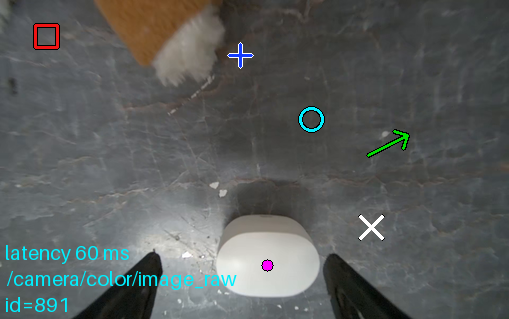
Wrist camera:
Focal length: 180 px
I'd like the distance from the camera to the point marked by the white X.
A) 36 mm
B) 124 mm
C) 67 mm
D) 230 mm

B) 124 mm

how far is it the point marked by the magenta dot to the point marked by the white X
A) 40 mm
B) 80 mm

B) 80 mm

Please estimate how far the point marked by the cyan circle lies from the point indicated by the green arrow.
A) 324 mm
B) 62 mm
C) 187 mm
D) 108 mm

B) 62 mm

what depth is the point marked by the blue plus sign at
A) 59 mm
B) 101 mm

B) 101 mm

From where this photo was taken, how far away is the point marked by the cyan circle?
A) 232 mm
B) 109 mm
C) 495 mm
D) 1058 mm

B) 109 mm

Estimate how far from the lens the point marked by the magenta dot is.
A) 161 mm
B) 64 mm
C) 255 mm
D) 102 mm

D) 102 mm

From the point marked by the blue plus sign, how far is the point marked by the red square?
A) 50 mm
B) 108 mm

B) 108 mm

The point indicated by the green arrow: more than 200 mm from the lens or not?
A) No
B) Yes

A) No

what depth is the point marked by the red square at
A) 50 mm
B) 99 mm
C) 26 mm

B) 99 mm

